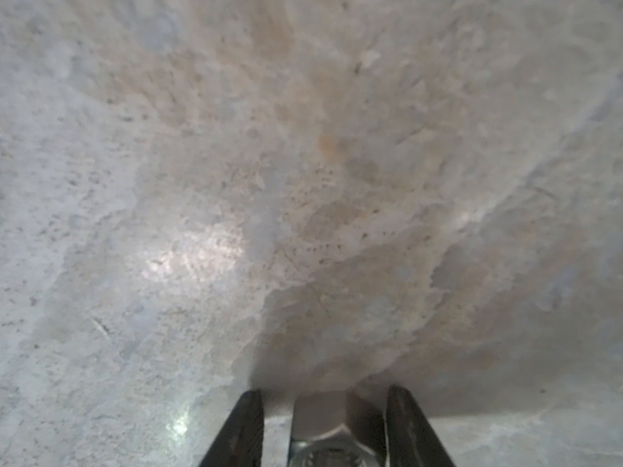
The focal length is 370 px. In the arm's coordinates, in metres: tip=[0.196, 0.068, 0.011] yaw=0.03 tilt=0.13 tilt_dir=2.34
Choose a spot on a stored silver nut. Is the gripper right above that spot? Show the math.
Stored silver nut: at (337, 451)
Going straight down, the gripper lands at: (320, 411)
Gap right in the image ≈ 0.005 m
Gap up in the image ≈ -0.010 m
Image right, in the arm's axes = (cos(yaw), sin(yaw)) = (cos(0.03), sin(0.03)) = (1.000, 0.030)
Image up, in the arm's axes = (-sin(yaw), cos(yaw)) = (-0.030, 1.000)
Move = gap right * image right + gap up * image up = 0.005 * (1.000, 0.030) + (-0.010) * (-0.030, 1.000) = (0.005, -0.010) m
New position = tip + move = (0.196, 0.068) + (0.005, -0.010) = (0.201, 0.058) m
Length of the move = sqrt(0.005^2 + (-0.010)^2) = 0.011 m
Lined up (within 0.02 m)? 0.011 < 0.02, so yes
